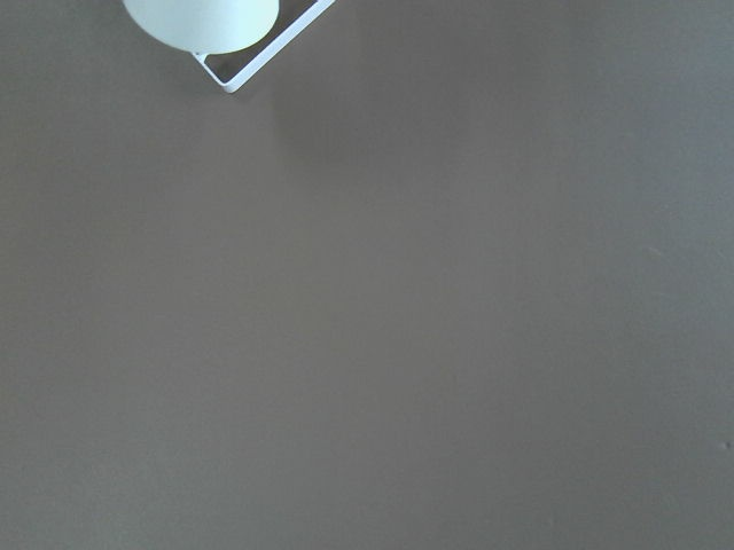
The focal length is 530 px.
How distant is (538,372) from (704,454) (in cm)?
12.3

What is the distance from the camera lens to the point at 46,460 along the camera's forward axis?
1.169ft

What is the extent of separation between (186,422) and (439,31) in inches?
12.15

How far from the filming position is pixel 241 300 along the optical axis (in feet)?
1.160

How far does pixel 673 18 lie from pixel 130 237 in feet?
1.272

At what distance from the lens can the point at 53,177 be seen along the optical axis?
0.354m

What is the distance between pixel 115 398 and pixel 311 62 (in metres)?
0.258

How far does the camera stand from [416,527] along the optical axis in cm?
35.5

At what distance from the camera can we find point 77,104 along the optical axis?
354 millimetres

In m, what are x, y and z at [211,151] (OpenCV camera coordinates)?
(-0.103, -0.084, 0.353)

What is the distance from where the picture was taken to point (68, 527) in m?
0.356

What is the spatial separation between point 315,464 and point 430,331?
11.7cm

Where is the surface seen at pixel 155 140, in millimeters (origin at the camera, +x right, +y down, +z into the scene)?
(-140, -91, 353)

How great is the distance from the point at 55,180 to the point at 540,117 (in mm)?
324

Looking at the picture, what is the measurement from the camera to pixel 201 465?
35.5 centimetres

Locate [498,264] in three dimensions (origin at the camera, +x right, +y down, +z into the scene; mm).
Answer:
(86, -9, 352)

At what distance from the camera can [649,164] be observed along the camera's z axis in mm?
350

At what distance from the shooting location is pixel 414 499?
0.354m
